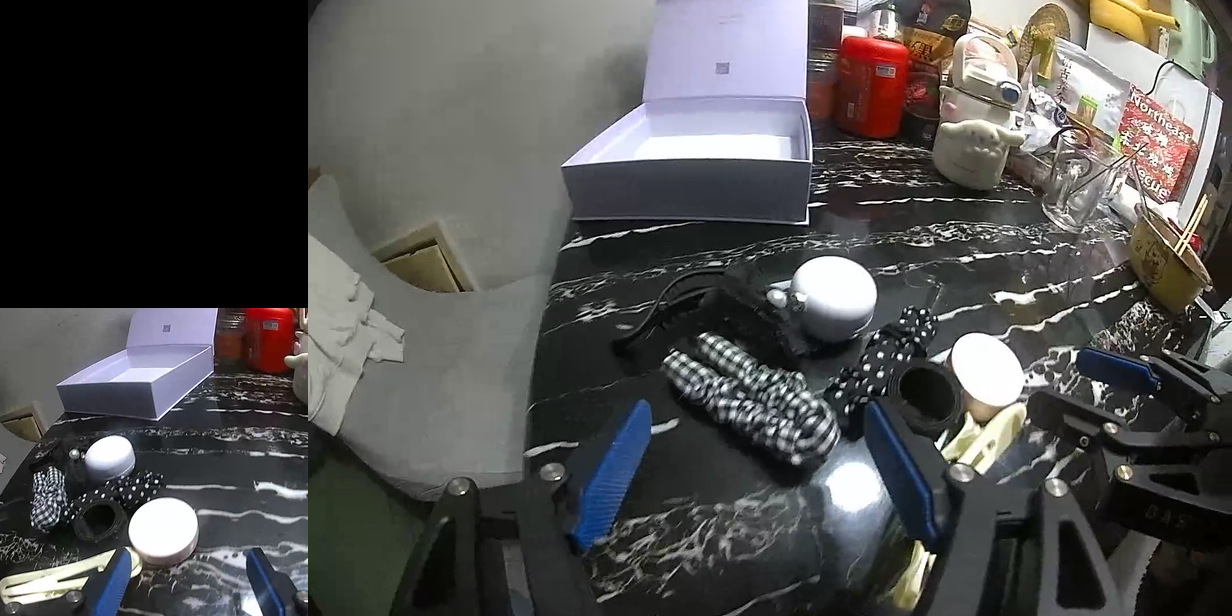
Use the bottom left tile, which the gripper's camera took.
Query: 2.7 inches wide hole, the white round compact at pixel <163, 530> pass or not
True or false?
Result: True
Query: If you stretched a string from the open lavender box at pixel <135, 381> straight to the checked scrunchie at pixel <47, 495>, how long would it be?
Result: About 7.1 inches
Query: i need the depth for the white round case at pixel <111, 458>
Result: About 7.9 inches
Query: Estimate the real-world distance between the red canister at pixel <269, 337> and the white round case at pixel <111, 458>.
Result: About 15.2 inches
